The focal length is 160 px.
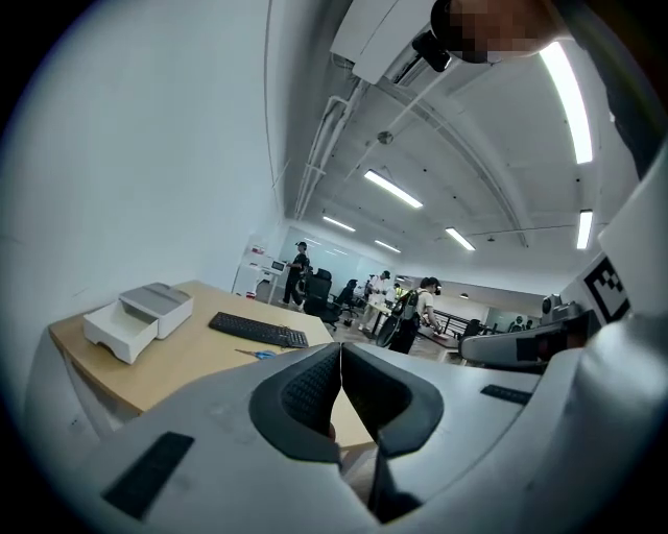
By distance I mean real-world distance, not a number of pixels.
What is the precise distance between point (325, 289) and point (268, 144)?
220.5 centimetres

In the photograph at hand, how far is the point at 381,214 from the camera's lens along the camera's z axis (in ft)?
16.037

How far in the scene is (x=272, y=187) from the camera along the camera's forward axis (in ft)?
7.014

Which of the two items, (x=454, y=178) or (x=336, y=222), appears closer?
(x=454, y=178)

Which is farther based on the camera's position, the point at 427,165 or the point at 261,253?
the point at 427,165

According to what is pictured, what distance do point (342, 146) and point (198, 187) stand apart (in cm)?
292.3

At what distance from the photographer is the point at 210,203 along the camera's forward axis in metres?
0.815

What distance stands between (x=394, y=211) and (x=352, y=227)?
1.403 m

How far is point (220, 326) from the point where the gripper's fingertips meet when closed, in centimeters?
65.4

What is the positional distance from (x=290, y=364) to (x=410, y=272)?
5.660 metres

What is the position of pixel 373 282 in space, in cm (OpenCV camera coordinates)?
(88.7, 39.1, 378.8)

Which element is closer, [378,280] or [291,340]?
[291,340]

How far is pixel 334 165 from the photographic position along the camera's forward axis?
3319 millimetres

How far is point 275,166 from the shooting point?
1.763m

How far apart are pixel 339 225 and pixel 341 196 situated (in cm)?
93.4

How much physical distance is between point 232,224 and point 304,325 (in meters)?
1.145

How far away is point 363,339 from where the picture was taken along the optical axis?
302.3 cm

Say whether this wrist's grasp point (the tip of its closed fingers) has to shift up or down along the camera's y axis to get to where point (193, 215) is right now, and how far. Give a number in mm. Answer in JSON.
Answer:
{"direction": "up", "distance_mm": 341}

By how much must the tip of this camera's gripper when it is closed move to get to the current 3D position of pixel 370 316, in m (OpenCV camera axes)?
(0.802, 1.182, 3.604)

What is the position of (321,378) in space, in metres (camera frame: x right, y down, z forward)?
(-0.009, 0.066, 0.081)

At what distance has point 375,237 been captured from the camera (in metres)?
5.180

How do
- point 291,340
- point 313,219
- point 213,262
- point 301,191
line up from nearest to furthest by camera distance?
point 291,340 < point 213,262 < point 301,191 < point 313,219

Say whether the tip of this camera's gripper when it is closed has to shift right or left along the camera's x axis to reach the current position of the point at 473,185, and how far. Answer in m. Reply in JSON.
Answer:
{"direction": "right", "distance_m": 2.553}

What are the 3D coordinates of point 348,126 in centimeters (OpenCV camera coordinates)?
(18.9, -235.2, 213.9)

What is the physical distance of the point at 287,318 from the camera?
946 millimetres

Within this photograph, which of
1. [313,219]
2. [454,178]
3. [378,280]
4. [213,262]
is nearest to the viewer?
[213,262]

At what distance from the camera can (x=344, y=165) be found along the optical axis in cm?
321.5
